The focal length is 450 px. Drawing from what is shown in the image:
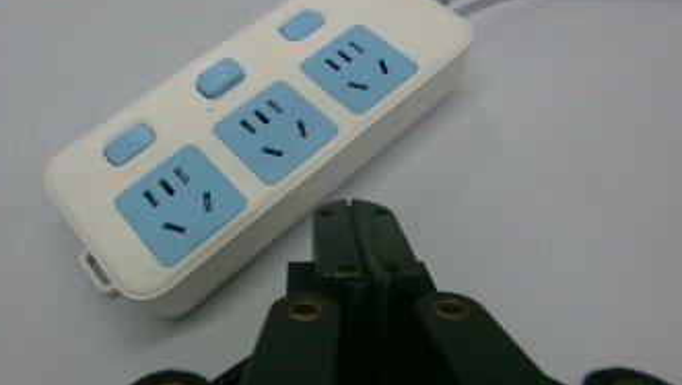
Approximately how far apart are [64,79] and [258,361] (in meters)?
0.21

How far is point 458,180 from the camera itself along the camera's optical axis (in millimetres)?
185

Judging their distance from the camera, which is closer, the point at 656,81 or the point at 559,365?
the point at 559,365

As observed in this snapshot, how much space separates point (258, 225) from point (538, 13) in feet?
0.59

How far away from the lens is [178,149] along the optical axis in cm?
15.7

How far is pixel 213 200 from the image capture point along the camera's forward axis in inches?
5.79

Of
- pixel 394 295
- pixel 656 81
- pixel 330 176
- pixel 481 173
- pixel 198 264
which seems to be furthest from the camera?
pixel 656 81

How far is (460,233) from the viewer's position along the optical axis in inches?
6.87

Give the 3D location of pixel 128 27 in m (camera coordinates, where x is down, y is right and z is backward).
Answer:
(-0.085, -0.110, -0.226)

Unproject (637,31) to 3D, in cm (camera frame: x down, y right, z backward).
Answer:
(-7.7, 14.2, -22.5)

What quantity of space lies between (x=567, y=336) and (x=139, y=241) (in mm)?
149

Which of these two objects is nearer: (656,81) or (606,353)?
(606,353)

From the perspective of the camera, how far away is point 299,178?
0.15 m

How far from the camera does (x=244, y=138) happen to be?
0.16m

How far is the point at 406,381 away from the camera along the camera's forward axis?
0.259 feet

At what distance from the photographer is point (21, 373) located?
14.7cm

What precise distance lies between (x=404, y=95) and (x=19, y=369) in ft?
0.56
